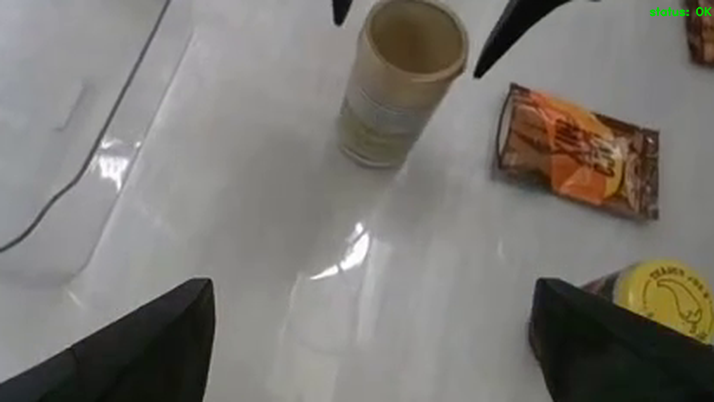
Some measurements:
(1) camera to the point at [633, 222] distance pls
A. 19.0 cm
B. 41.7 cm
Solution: B
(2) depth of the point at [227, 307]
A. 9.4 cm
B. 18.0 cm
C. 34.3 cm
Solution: C
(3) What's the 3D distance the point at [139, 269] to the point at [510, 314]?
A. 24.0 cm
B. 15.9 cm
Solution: A
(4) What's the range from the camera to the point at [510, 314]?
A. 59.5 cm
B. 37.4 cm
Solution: B
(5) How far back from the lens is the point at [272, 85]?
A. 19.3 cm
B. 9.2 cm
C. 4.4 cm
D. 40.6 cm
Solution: D
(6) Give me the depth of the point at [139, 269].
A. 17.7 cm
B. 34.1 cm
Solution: B
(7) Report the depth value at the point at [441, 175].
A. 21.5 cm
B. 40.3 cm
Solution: B
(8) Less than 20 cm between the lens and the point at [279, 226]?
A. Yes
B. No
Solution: B
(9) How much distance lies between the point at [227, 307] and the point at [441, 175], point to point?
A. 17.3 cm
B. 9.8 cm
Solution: A
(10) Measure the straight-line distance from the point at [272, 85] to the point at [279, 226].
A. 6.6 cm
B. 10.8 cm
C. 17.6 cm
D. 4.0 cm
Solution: B
